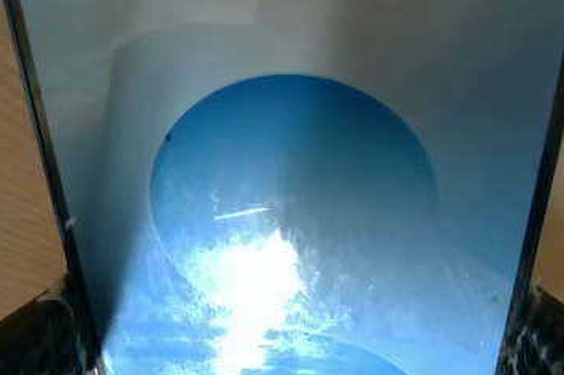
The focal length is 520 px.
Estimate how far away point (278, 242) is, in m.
0.081
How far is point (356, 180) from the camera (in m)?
0.076
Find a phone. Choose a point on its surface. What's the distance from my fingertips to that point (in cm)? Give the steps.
Where the fingertips would meet: pixel (299, 315), depth ≈ 9.5 cm
Phone: pixel (297, 11), depth ≈ 6.7 cm
Ahead = object depth - fingertip depth = 6.7 - 9.5 = -2.8 cm
Right of the fingertips ≈ 0.0 cm
Down from the fingertips ≈ -4.9 cm
Distance = √(ahead² + right² + down²) = √((-2.8)² + 0.0² + (-4.9)²) = 5.6 cm
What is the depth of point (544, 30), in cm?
6.7
